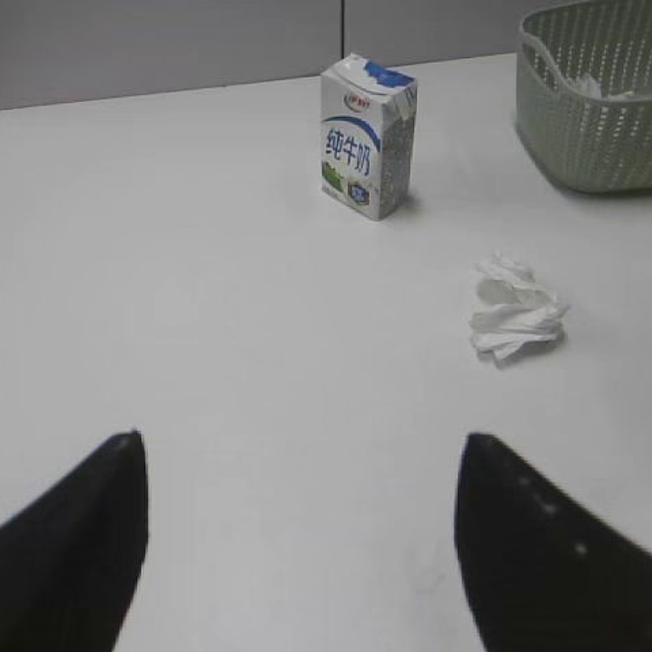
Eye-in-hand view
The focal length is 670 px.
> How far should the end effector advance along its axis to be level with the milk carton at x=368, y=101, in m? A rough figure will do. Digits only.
0.37
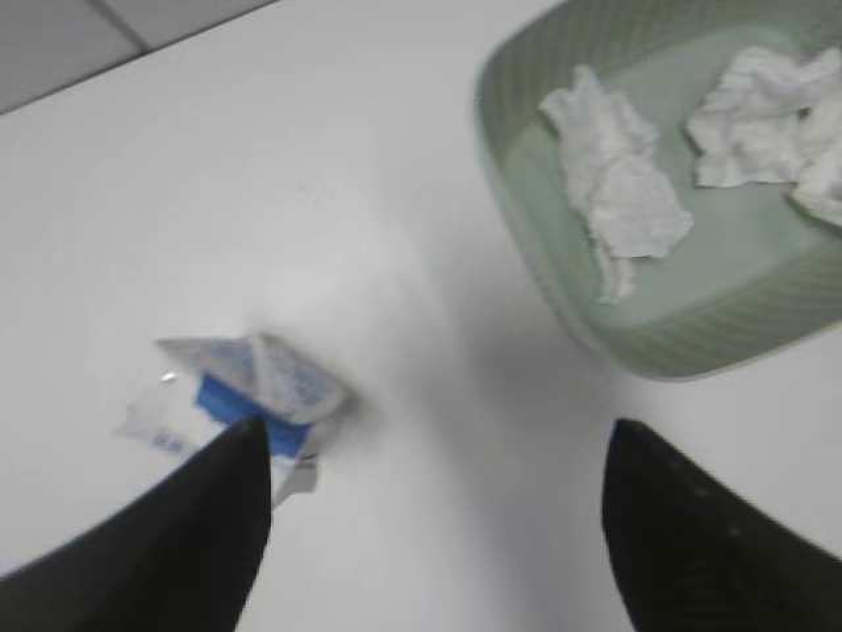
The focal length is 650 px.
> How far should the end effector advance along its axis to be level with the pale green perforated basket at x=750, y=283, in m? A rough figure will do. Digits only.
0.20
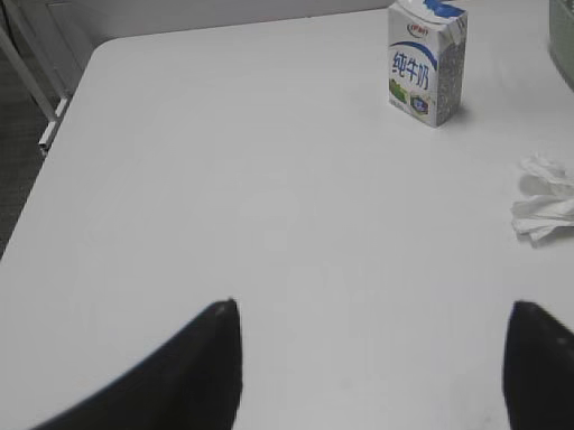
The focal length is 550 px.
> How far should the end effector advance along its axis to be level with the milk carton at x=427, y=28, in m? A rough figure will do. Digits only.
0.37
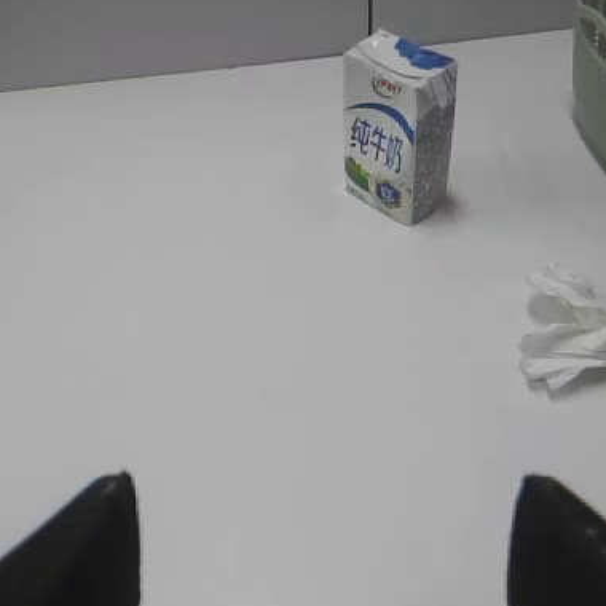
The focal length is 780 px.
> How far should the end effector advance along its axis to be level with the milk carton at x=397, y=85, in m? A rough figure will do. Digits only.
0.37
